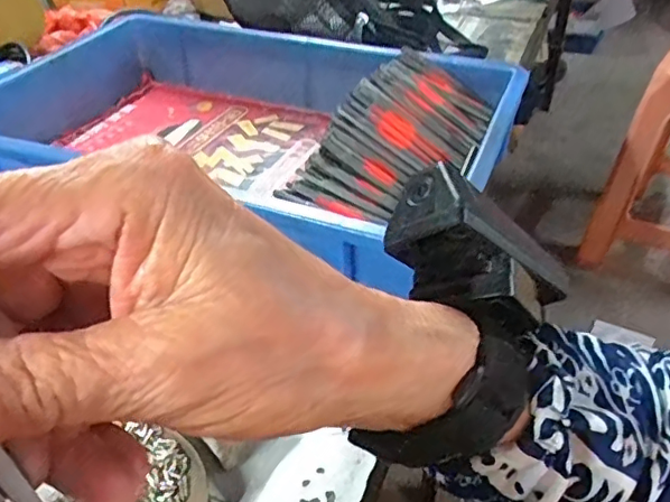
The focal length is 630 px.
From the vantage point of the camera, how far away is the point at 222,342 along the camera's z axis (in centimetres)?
13.4

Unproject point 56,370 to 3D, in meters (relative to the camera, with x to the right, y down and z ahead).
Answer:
(-0.056, 0.024, 0.126)

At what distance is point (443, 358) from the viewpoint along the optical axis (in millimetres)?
177

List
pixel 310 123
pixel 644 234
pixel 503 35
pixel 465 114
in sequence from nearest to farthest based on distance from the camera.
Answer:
1. pixel 465 114
2. pixel 310 123
3. pixel 503 35
4. pixel 644 234

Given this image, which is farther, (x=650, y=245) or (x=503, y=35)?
(x=650, y=245)

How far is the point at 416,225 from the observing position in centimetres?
20.6

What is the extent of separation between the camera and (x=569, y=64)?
90.49 inches

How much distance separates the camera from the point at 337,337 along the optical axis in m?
0.146

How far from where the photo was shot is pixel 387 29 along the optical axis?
0.764 m

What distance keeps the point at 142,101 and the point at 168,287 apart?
0.608 metres

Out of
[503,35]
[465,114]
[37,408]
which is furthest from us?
[503,35]

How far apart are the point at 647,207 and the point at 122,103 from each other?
144.4 cm

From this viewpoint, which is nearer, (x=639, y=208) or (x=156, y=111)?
(x=156, y=111)

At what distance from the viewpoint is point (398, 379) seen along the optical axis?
0.532ft

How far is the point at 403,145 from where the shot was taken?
465 millimetres

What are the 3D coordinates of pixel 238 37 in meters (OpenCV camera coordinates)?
(-0.098, -0.216, 0.650)

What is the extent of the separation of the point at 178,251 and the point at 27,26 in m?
0.678

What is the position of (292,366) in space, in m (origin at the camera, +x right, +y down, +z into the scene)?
(-0.009, 0.026, 0.141)

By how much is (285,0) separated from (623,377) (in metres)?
0.665

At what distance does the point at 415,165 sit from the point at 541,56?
5.952 feet

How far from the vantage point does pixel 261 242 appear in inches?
5.69

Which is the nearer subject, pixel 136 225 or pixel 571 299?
pixel 136 225

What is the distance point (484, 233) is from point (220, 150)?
1.455ft
